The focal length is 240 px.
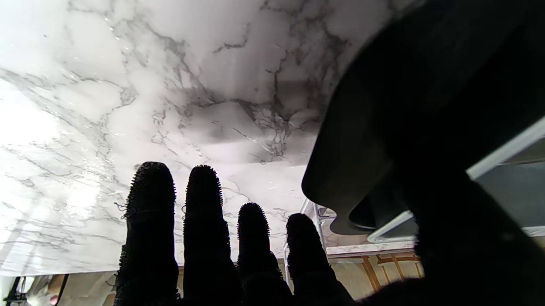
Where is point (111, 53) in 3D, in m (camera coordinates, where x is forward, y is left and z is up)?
(0.110, 0.076, 0.047)

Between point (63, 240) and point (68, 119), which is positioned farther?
point (63, 240)

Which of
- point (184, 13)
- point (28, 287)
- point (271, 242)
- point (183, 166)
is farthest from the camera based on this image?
point (28, 287)

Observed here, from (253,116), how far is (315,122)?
0.145ft

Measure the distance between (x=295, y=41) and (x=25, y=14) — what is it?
0.114 metres

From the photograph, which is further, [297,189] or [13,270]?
[13,270]

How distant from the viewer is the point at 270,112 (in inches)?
6.02

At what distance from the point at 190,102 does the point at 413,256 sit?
882 mm

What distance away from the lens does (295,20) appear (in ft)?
0.352

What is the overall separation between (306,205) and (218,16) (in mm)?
226

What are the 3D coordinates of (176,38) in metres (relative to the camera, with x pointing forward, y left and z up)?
(0.108, 0.044, 0.052)

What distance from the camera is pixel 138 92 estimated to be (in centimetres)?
13.0

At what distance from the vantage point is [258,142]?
0.179m

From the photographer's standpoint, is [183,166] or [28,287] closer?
[183,166]

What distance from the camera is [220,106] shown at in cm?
14.5

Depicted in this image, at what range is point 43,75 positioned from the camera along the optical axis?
115 mm

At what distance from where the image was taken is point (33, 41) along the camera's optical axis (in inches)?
3.99

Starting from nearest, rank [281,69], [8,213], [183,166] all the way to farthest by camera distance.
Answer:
[281,69]
[183,166]
[8,213]

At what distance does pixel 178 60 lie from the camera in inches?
4.61

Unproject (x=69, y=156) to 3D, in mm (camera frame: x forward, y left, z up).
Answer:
(170, 150, -3)

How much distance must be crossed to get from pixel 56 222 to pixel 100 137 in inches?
7.60

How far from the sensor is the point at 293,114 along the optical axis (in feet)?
0.516

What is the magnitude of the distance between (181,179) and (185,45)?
0.132 m
